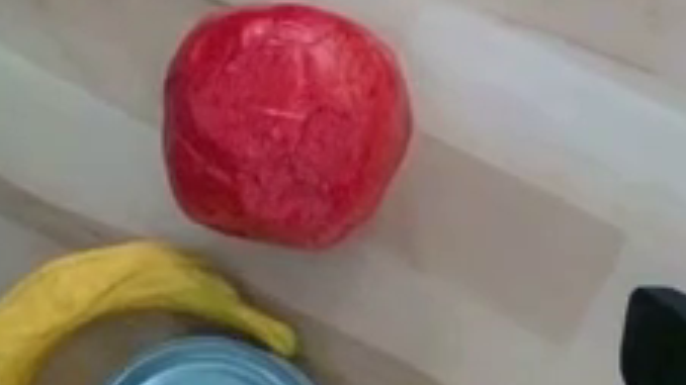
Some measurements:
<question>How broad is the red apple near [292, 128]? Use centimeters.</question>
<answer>7.5</answer>
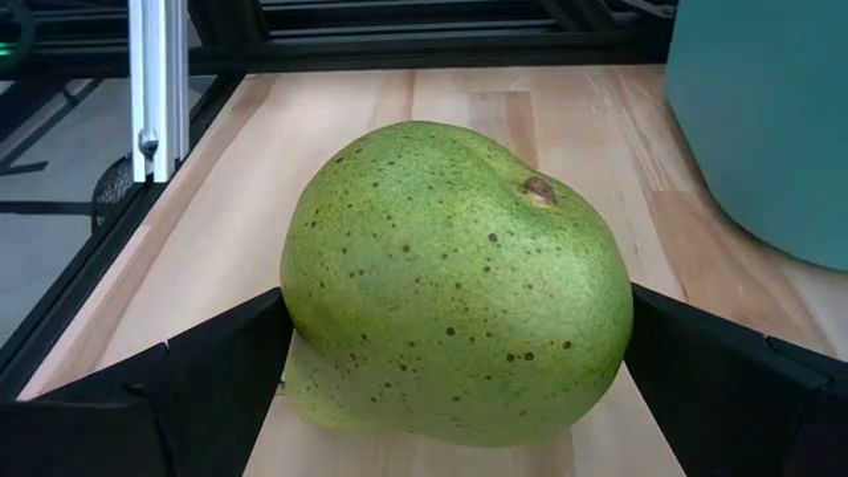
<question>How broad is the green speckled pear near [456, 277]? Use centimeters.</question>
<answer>7.5</answer>
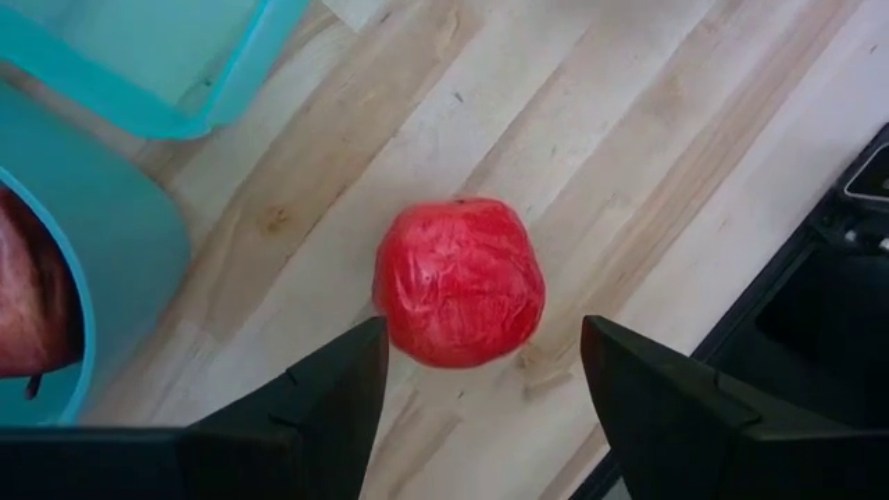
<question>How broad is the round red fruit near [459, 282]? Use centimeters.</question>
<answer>7.0</answer>
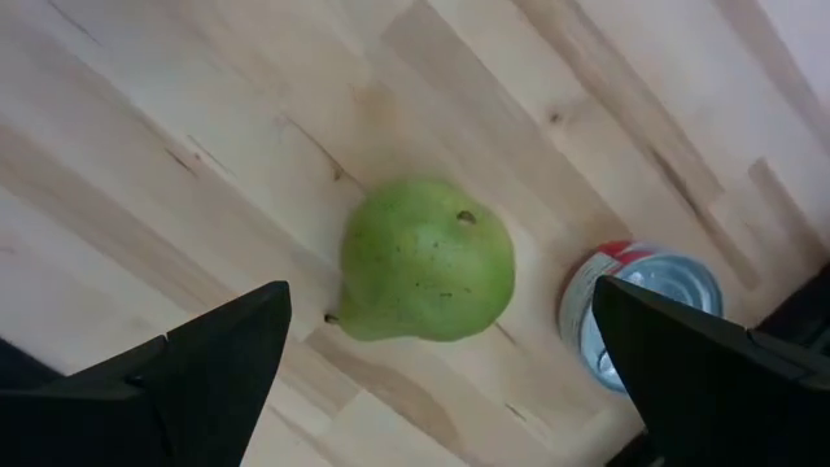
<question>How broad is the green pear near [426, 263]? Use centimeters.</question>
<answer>7.9</answer>
